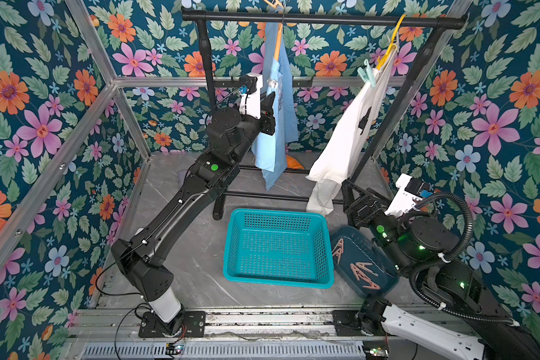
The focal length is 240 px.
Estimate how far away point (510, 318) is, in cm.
40.6
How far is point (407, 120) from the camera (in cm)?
102.9
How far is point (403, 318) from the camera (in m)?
0.61
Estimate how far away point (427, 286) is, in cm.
41.7
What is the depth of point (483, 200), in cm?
70.3
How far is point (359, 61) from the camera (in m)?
0.90
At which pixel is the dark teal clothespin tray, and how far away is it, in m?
(356, 255), 0.890 m
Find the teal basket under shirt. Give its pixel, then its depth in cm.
(293, 251), 90.2 cm
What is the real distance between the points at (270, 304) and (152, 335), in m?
0.38
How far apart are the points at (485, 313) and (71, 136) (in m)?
1.06
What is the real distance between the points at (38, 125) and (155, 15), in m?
0.48
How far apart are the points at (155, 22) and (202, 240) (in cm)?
78.7
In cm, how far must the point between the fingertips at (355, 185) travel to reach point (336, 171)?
14.9
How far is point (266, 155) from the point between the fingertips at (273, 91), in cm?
16.6
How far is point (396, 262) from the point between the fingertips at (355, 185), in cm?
19.2
